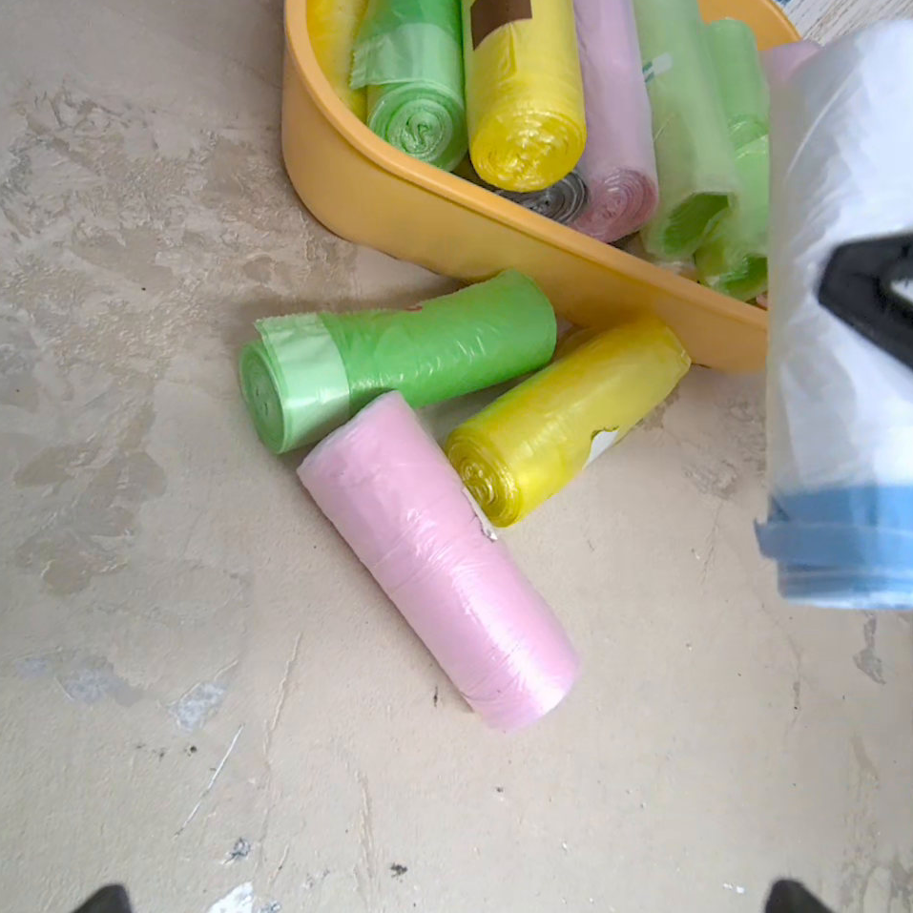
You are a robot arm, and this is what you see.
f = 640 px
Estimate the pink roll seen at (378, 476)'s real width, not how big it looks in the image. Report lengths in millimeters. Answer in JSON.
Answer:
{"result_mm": 47}
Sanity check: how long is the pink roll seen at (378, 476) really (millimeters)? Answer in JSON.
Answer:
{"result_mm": 130}
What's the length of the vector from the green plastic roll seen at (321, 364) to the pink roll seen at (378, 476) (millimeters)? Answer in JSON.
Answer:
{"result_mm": 46}
